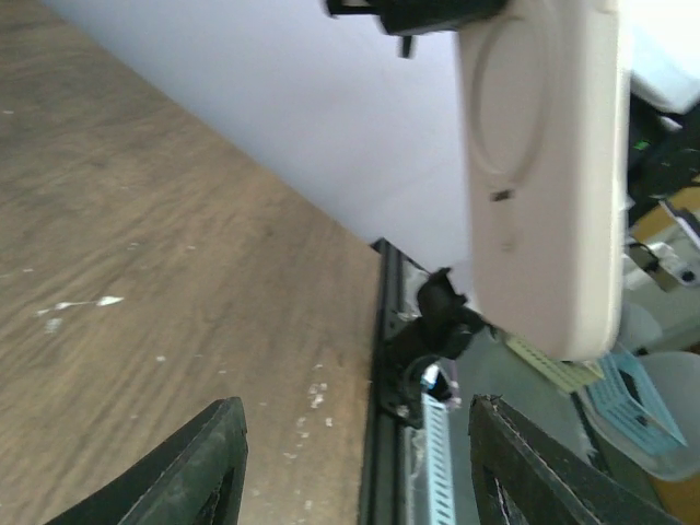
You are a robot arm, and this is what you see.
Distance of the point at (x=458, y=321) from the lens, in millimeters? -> 498 millimeters
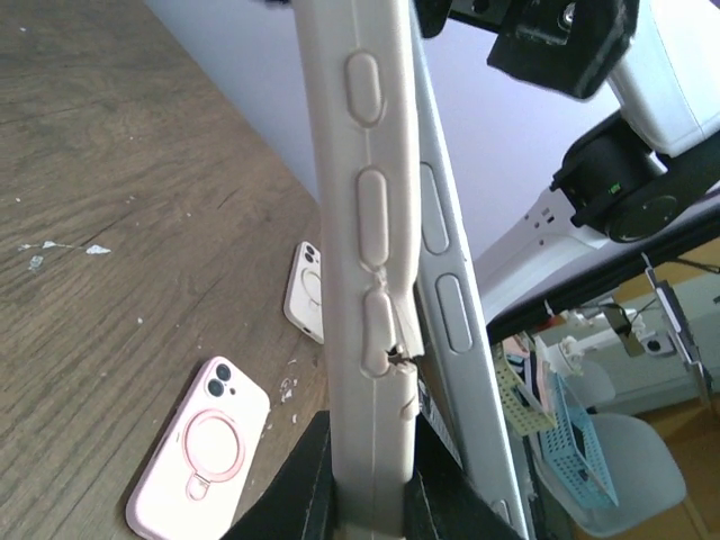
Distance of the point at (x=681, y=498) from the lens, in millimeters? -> 1027 millimeters
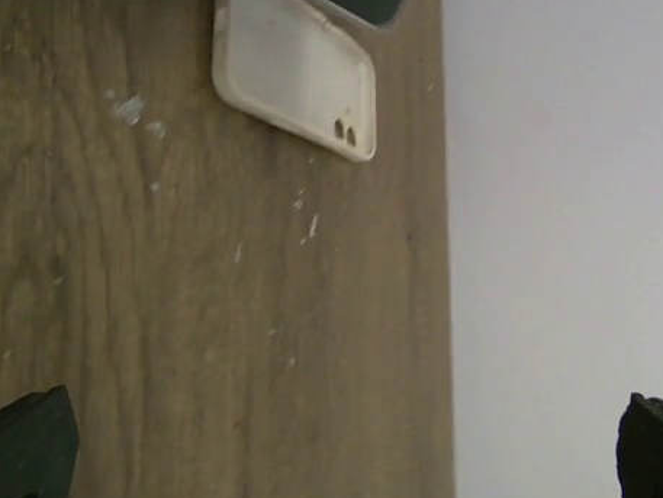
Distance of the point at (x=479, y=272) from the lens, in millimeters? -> 565 millimeters
